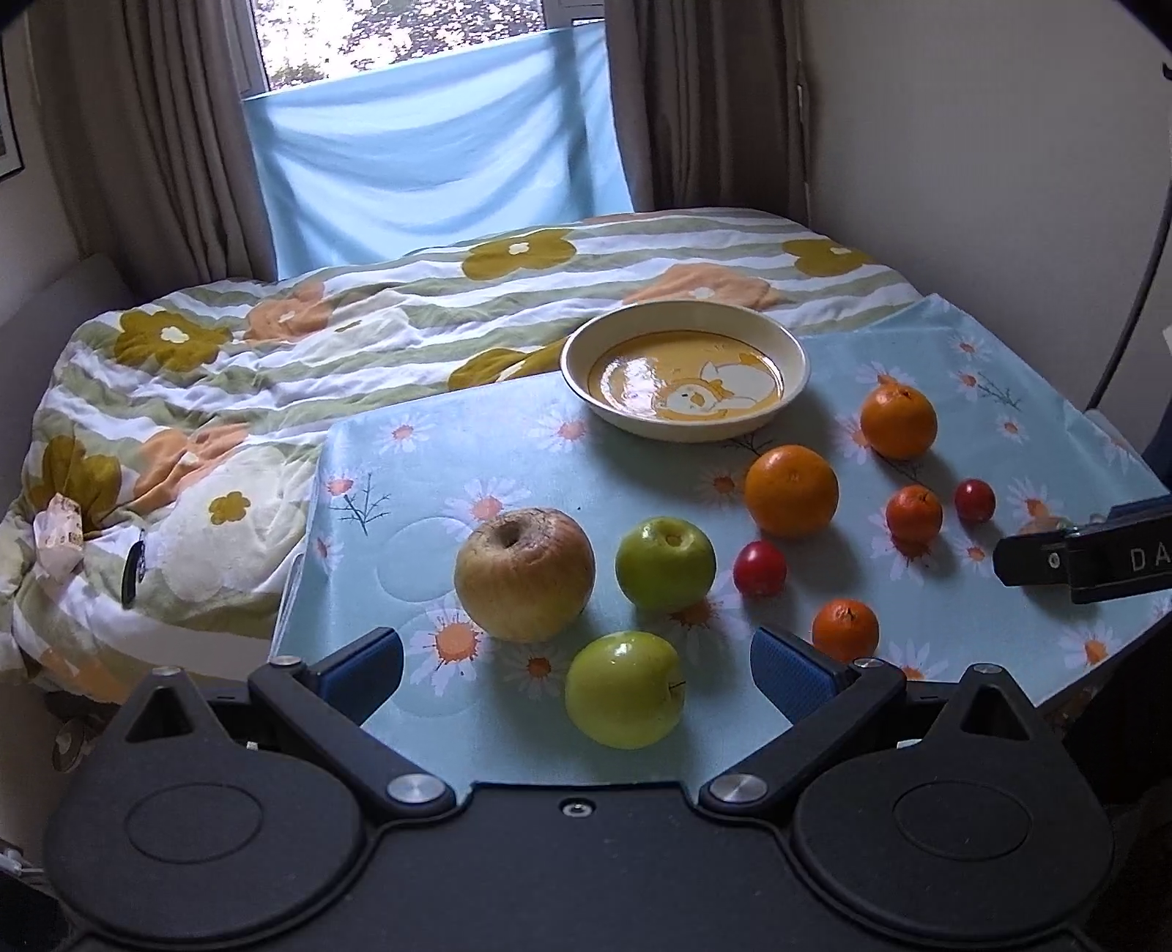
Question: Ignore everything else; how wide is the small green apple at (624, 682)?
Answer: Around 2.1 in

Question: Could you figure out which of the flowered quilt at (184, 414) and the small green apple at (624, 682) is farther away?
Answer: The flowered quilt

